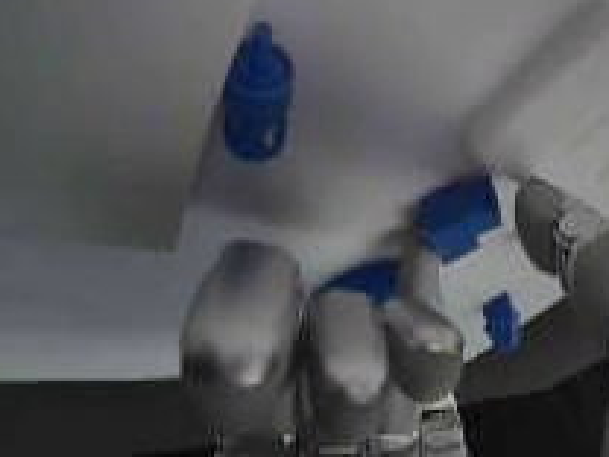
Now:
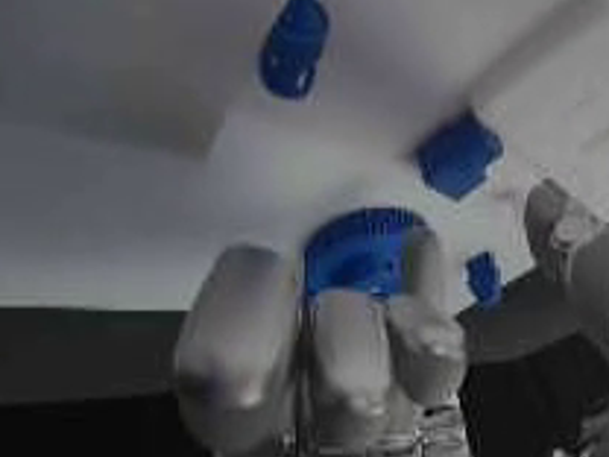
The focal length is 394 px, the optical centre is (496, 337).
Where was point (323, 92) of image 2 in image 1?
[299, 148]
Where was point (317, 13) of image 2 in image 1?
[277, 58]
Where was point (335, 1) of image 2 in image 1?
[297, 46]
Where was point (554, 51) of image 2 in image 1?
[558, 74]
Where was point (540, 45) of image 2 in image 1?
[541, 70]
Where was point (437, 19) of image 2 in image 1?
[421, 53]
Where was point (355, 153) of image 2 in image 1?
[349, 210]
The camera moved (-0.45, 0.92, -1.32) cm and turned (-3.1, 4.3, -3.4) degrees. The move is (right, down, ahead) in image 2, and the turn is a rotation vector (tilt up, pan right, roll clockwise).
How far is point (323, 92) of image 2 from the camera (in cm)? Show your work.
Same point in image 1: (299, 148)
Lens distortion: too large to triangulate
Depth ~ 9.7 cm
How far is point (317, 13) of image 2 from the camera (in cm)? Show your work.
Same point in image 1: (277, 58)
Lens distortion: too large to triangulate
Depth ~ 7.1 cm
